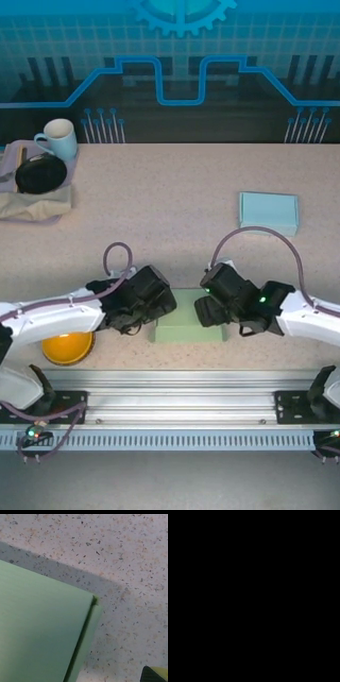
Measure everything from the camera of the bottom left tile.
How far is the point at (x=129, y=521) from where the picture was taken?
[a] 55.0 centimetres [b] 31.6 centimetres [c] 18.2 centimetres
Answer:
c
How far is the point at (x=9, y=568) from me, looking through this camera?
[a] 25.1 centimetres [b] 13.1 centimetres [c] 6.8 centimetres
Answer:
b
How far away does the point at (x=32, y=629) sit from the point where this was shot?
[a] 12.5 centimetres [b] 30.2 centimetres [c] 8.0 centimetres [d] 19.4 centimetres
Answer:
a
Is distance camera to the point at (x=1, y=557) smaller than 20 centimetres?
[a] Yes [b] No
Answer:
a
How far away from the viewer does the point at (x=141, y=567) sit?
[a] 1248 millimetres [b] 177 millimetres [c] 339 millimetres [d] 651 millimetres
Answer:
b
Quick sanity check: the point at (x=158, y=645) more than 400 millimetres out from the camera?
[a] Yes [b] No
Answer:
b
